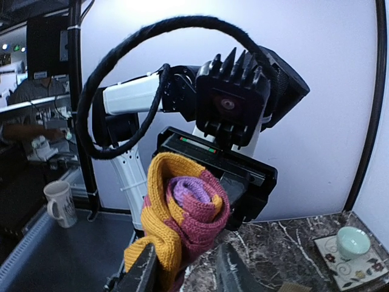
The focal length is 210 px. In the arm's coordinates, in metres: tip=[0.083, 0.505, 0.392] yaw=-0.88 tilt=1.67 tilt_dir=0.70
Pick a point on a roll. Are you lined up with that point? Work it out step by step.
Roll: pixel (188, 213)
Going straight down, the gripper lands at: (189, 252)
Error right in the image ~ -0.001 m
Error up in the image ~ 0.006 m
Image right, in the arm's axes = (cos(yaw), sin(yaw)) = (cos(-0.88), sin(-0.88)) = (0.637, -0.771)
Image up, in the arm's axes = (-sin(yaw), cos(yaw)) = (0.771, 0.637)
Move = error right * image right + error up * image up = -0.001 * (0.637, -0.771) + 0.006 * (0.771, 0.637) = (0.004, 0.005) m
Target = tip + move = (0.083, 0.505) + (0.004, 0.005) = (0.087, 0.510) m
Distance to move = sqrt(0.004**2 + 0.005**2) = 0.006 m
Lined up (within 0.02 m)? 0.006 < 0.02, so yes
